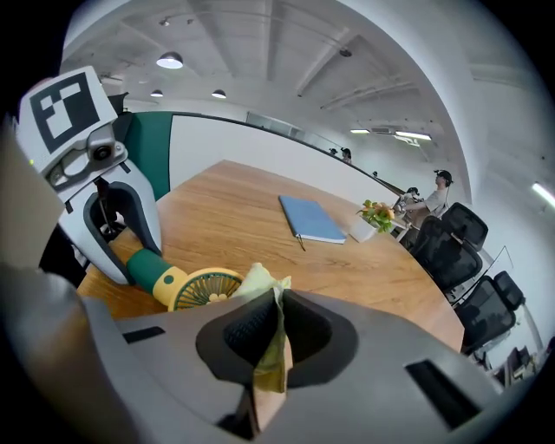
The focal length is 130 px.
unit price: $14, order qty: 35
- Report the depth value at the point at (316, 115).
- About 149.1 inches.
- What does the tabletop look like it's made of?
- wood or wood veneer
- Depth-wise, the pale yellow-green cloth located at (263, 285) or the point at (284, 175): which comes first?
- The pale yellow-green cloth located at (263, 285) is nearer.
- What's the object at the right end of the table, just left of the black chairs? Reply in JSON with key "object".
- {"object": "potted plant"}
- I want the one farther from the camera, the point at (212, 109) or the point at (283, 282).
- The point at (212, 109) is the more distant one.
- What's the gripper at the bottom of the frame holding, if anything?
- a pale yellow-green cloth
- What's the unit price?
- $14
